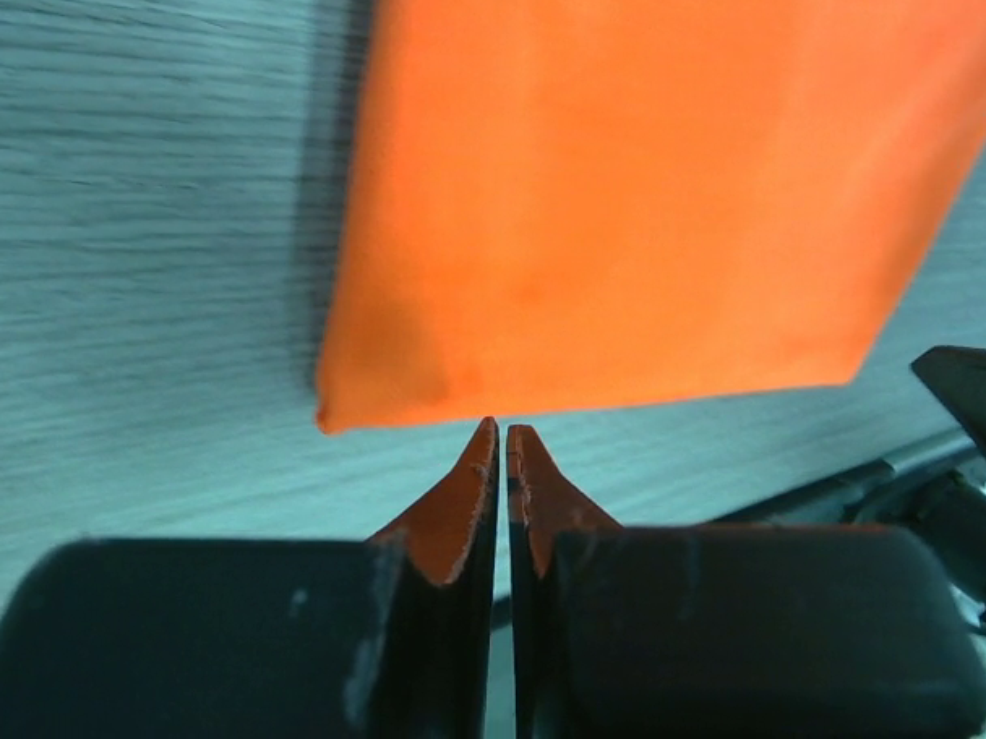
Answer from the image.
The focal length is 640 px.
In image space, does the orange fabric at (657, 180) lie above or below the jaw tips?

above

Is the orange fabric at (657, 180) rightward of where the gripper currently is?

yes

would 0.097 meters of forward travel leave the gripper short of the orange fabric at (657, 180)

no

